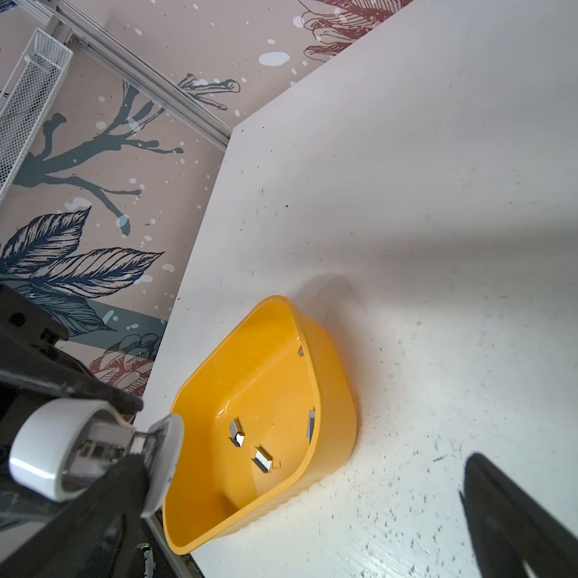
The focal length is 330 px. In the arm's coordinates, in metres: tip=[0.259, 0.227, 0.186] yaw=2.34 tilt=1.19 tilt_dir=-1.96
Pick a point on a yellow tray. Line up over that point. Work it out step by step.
Yellow tray: pixel (269, 376)
Spot straight below the gripper: (504, 481)
Offset right in the image ≈ -0.222 m
Offset up in the image ≈ 0.109 m
Image right, in the arm's axes = (cos(yaw), sin(yaw)) = (cos(2.34), sin(2.34)) = (-0.696, 0.718)
Image up, in the arm's axes = (-sin(yaw), cos(yaw)) = (-0.718, -0.696)
Move = offset right · image right + offset up · image up = -0.222 · (-0.696, 0.718) + 0.109 · (-0.718, -0.696) = (0.076, -0.235) m
Goal = tip + move = (0.259, 0.227) + (0.076, -0.235) = (0.335, -0.008) m
Length of the move = √(0.076² + (-0.235)²) = 0.247 m
Already lined up (within 0.02 m)? 0.247 ≥ 0.02, so no
